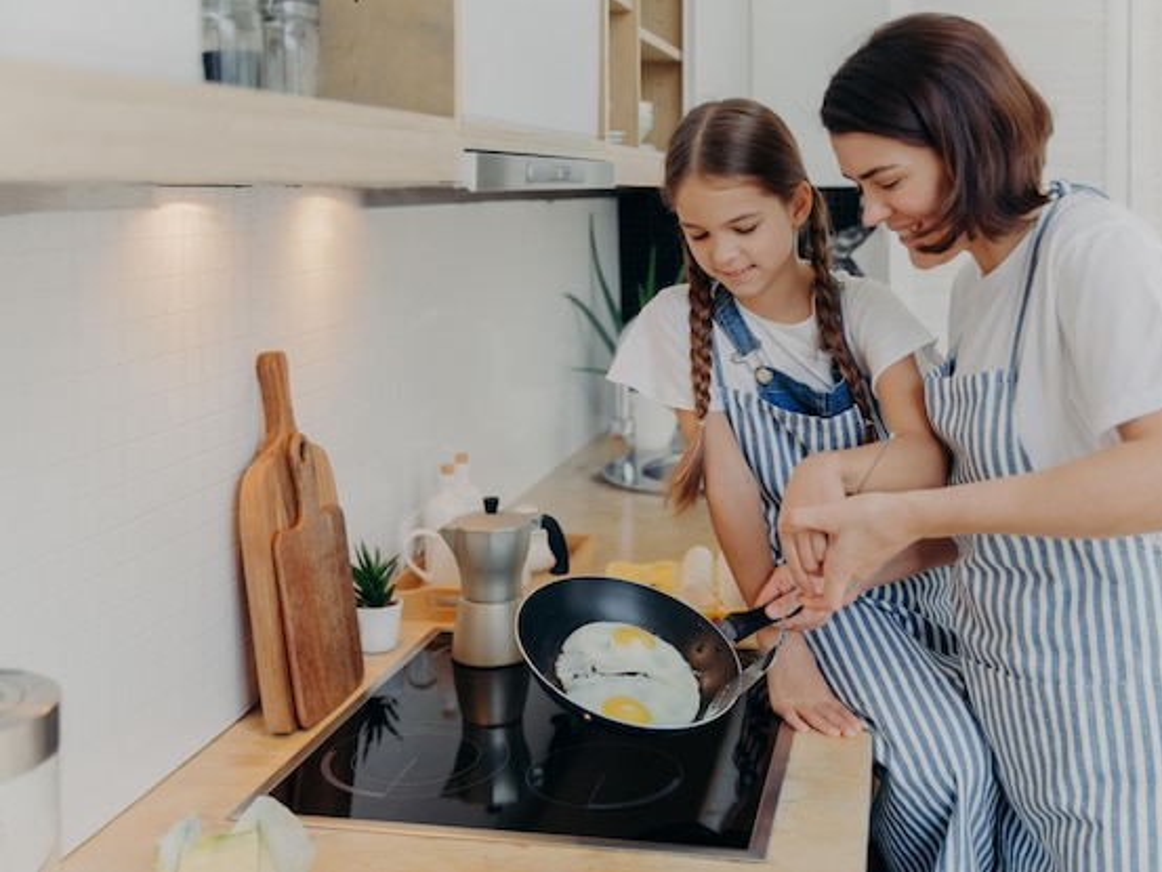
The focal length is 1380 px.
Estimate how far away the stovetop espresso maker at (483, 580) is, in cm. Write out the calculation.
Edge pixels: (489, 511), (480, 667)
Real size ≈ 19.3 cm
Size in pixels = sqrt((489 - 480)^2 + (667 - 511)^2) = 156 px
Depth = focal length * real size / size in pixels = 1380 * 19.3 / 156 = 170.7 cm
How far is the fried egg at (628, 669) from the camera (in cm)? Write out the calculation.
Edge pixels: (558, 654), (701, 702)
Real size ≈ 16.9 cm
Size in pixels = sqrt((701 - 558)^2 + (702 - 654)^2) = 151 px
Depth = focal length * real size / size in pixels = 1380 * 16.9 / 151 = 154.5 cm
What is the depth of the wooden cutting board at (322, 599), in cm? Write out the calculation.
Edge pixels: (295, 434), (332, 710)
Real size ≈ 30.5 cm
Size in pixels = sqrt((332 - 295)^2 + (710 - 434)^2) = 278 px
Depth = focal length * real size / size in pixels = 1380 * 30.5 / 278 = 151.4 cm
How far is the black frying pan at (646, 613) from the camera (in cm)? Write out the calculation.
Edge pixels: (523, 600), (737, 702)
Real size ≈ 27.7 cm
Size in pixels = sqrt((737 - 523)^2 + (702 - 600)^2) = 237 px
Depth = focal length * real size / size in pixels = 1380 * 27.7 / 237 = 161.3 cm
